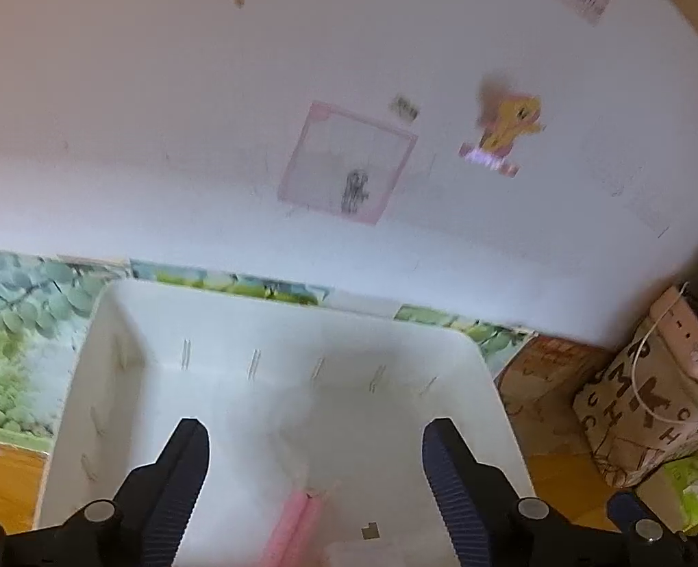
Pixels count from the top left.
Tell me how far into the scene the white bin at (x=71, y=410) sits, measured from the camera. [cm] 19.4 cm
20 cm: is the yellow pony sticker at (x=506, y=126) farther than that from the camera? Yes
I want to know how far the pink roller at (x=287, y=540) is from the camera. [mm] 237 mm
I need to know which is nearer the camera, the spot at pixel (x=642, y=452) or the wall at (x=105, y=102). The wall at (x=105, y=102)
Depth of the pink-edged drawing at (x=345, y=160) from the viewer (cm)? 25.8 cm
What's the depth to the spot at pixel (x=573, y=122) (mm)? 259 mm
